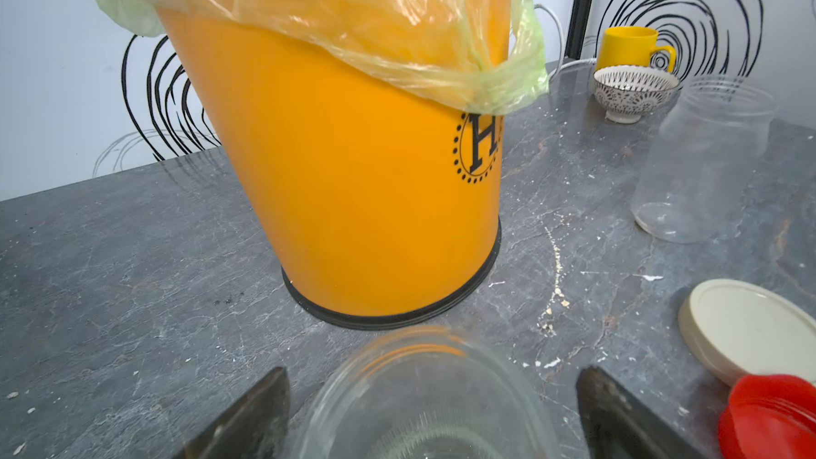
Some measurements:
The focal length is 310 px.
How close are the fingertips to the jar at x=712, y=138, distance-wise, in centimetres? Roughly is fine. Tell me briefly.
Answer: Around 28 cm to the jar at x=712, y=138.
